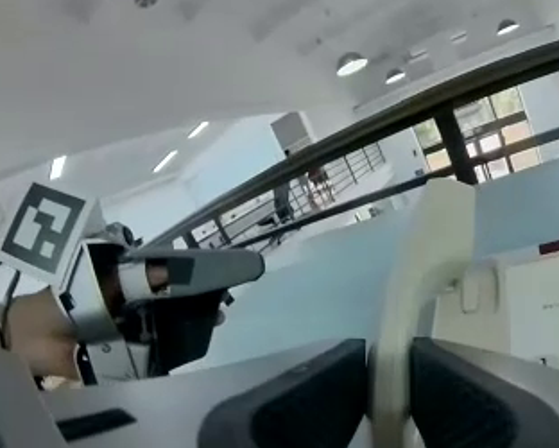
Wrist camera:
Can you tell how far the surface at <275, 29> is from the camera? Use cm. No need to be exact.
Roughly 432 centimeters.
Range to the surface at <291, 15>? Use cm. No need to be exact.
That's 403 centimeters.
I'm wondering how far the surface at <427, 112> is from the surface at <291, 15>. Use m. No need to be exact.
It comes to 4.68 meters.
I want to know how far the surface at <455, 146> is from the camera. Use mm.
That's 613 millimeters.
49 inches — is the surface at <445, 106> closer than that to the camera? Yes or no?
Yes
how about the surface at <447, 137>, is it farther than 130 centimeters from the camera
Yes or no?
No
